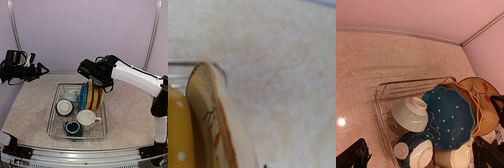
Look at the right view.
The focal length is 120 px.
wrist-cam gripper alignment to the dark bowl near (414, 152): left: 0 inches / down: 6 inches
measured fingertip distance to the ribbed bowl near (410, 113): 8 inches
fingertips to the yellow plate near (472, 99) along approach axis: 8 inches
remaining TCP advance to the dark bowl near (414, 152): 4 inches
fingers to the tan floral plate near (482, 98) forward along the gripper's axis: 9 inches
